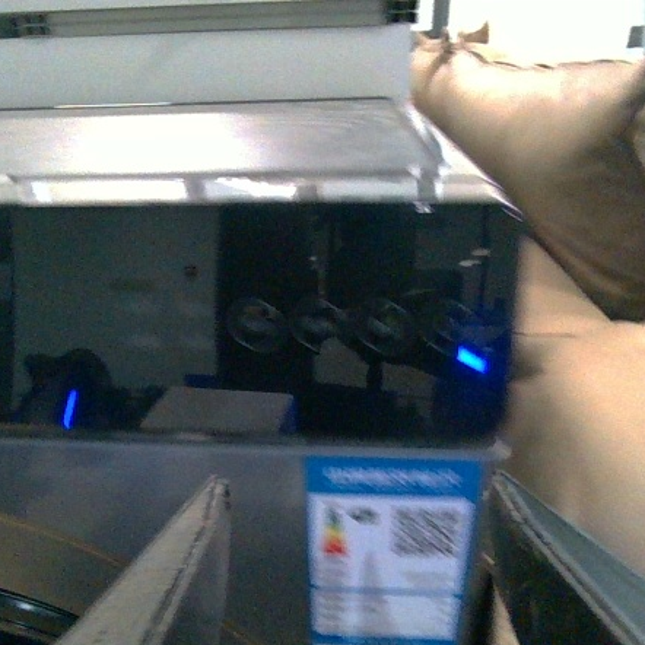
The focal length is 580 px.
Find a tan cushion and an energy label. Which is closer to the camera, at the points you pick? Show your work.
Tan cushion: pixel (616, 292), depth ≈ 57.0 cm
Energy label: pixel (390, 584), depth ≈ 25.3 cm
Comparison: 25.3 < 57.0
Closer to the camera: energy label
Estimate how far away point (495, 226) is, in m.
0.201
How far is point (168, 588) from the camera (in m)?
0.071
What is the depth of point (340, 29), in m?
0.622
